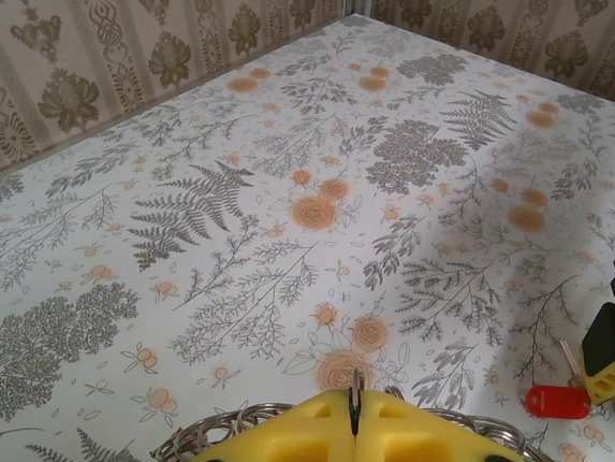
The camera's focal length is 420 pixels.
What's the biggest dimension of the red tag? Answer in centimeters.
4.3

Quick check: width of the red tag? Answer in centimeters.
2.1

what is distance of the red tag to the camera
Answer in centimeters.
29.1

